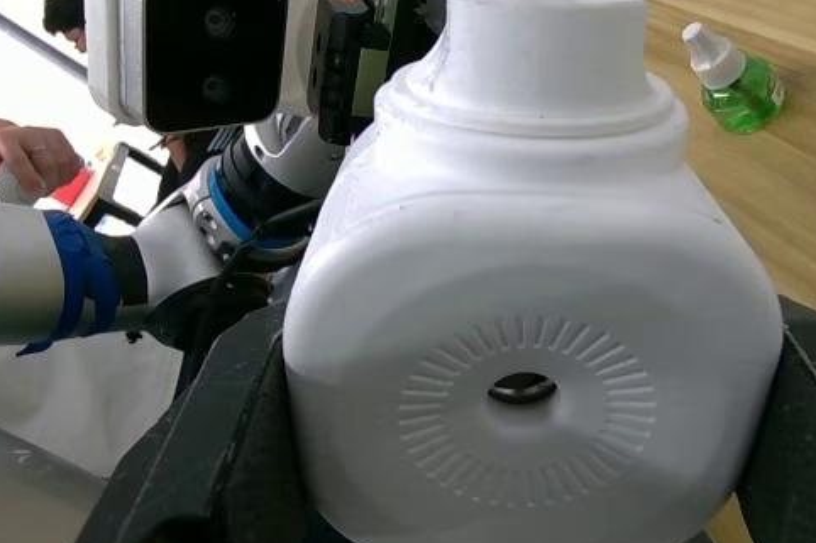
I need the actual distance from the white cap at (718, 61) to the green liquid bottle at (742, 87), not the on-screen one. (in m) ~0.023 meters
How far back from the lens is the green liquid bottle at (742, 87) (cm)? Roughly 39.3 centimeters.
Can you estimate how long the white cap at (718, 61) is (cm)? About 4.3 centimeters.
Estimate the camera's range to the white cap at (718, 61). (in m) The camera is 0.384 meters from the white cap at (718, 61).
